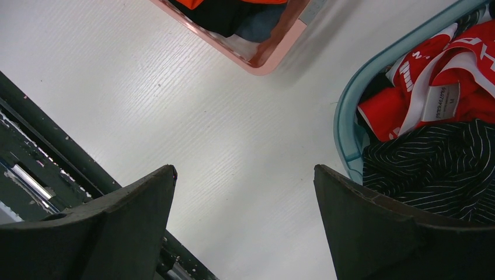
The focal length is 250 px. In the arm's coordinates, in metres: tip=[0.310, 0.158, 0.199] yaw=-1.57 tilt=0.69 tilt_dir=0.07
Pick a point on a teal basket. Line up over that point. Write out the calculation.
Teal basket: pixel (349, 133)
Spot straight below the gripper: (253, 124)
Gap right in the picture ≈ 0.099 m
Gap up in the picture ≈ 0.003 m
Picture right, in the arm's axes = (cos(yaw), sin(yaw)) = (cos(-1.57), sin(-1.57)) = (0.001, -1.000)
Picture up, in the arm's axes = (-sin(yaw), cos(yaw)) = (1.000, 0.001)
Move = gap right × picture right + gap up × picture up = 0.099 × (0.001, -1.000) + 0.003 × (1.000, 0.001) = (0.003, -0.099) m
Target = tip + move = (0.310, 0.158) + (0.003, -0.099) = (0.313, 0.059) m
Length of the move = √(0.003² + (-0.099)²) = 0.099 m
Lined up before the move (within 0.02 m)? 0.099 ≥ 0.02, so no
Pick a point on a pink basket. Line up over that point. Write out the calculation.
Pink basket: pixel (293, 26)
Spot straight below the gripper: (253, 124)
Gap right in the picture ≈ 0.039 m
Gap up in the picture ≈ 0.103 m
Picture right, in the arm's axes = (cos(yaw), sin(yaw)) = (cos(-1.57), sin(-1.57)) = (0.001, -1.000)
Picture up, in the arm's axes = (-sin(yaw), cos(yaw)) = (1.000, 0.001)
Move = gap right × picture right + gap up × picture up = 0.039 × (0.001, -1.000) + 0.103 × (1.000, 0.001) = (0.103, -0.039) m
Target = tip + move = (0.310, 0.158) + (0.103, -0.039) = (0.413, 0.119) m
Length of the move = √(0.103² + (-0.039)²) = 0.110 m
Lined up before the move (within 0.02 m)? 0.110 ≥ 0.02, so no
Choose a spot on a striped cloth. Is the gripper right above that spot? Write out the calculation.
Striped cloth: pixel (430, 168)
Spot straight below the gripper: (253, 124)
Gap right in the picture ≈ 0.170 m
Gap up in the picture ≈ -0.027 m
Picture right, in the arm's axes = (cos(yaw), sin(yaw)) = (cos(-1.57), sin(-1.57)) = (0.001, -1.000)
Picture up, in the arm's axes = (-sin(yaw), cos(yaw)) = (1.000, 0.001)
Move = gap right × picture right + gap up × picture up = 0.170 × (0.001, -1.000) + (-0.027) × (1.000, 0.001) = (-0.027, -0.170) m
Target = tip + move = (0.310, 0.158) + (-0.027, -0.170) = (0.283, -0.012) m
Length of the move = √((-0.027)² + (-0.170)²) = 0.172 m
Lined up (within 0.02 m)? 0.172 ≥ 0.02, so no
